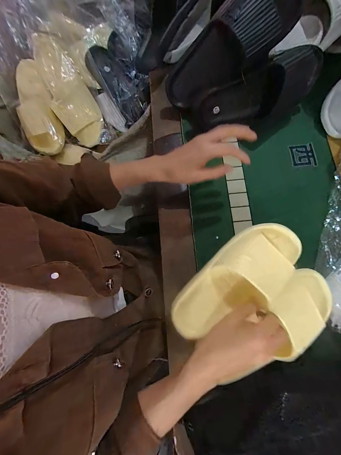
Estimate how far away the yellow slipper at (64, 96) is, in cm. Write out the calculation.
Opposite edges: (34, 33), (96, 145)
True size across the line of sight ≈ 33.6 cm
Size in pixels = √((96 − 34)² + (145 − 33)²) = 128 px
Focal length ≈ 190 px
Depth = focal length × true size / size in pixels = 190 × 33.6 / 128 = 49.9 cm
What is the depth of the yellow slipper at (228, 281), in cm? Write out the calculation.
Opposite edges: (184, 338), (292, 231)
True size across the line of sight ≈ 24.5 cm
Size in pixels = √((292 − 184)² + (338 − 231)²) = 152 px
Depth = focal length × true size / size in pixels = 190 × 24.5 / 152 = 30.6 cm
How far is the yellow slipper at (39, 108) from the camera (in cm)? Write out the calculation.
Opposite edges: (19, 62), (57, 154)
True size across the line of sight ≈ 27.5 cm
Size in pixels = √((57 − 19)² + (154 − 62)²) = 100 px
Depth = focal length × true size / size in pixels = 190 × 27.5 / 100 = 52.2 cm
